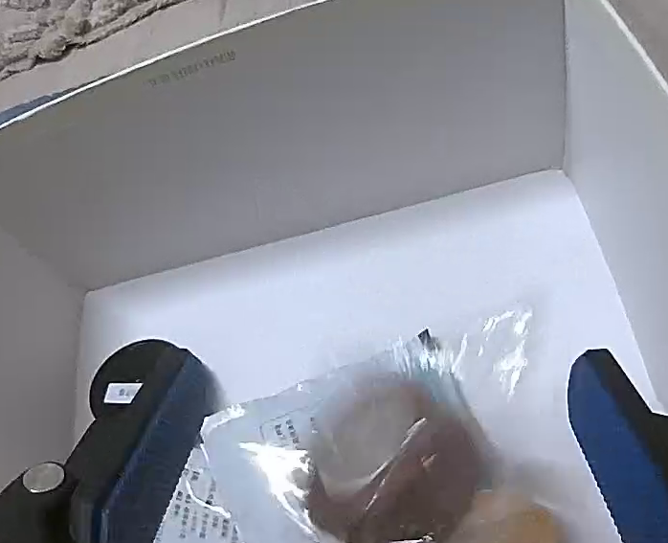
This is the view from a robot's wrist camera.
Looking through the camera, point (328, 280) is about 0.26 m away.
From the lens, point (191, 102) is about 0.20 m away.
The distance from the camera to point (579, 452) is 0.19 m.
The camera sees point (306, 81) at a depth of 0.20 m.
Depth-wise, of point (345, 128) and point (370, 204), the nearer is point (345, 128).
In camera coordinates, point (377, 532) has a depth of 0.18 m.
